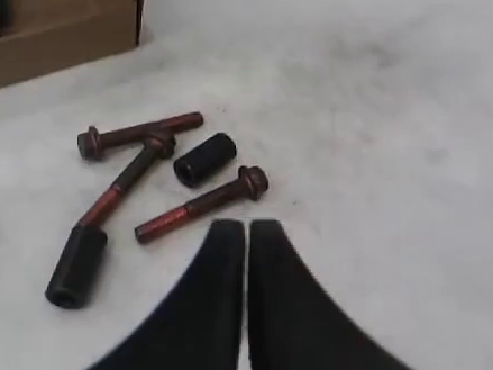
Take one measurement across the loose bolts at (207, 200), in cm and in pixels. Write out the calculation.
True span ≈ 7.3 cm
Edge pixels: (135, 229), (265, 177)
Apparent span = √((265 - 135)² + (229 - 177)²) = 140 px
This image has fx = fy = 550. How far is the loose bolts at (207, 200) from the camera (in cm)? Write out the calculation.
Distance = focal length · true span / apparent span = 550 · 7.3 / 140 = 28.7 cm
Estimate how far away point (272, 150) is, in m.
0.330
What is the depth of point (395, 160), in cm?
33.8
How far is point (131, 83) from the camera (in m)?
0.358
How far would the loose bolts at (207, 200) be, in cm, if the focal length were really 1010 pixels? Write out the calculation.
Distance = focal length · true span / apparent span = 1010 · 7.3 / 140 = 52.7 cm
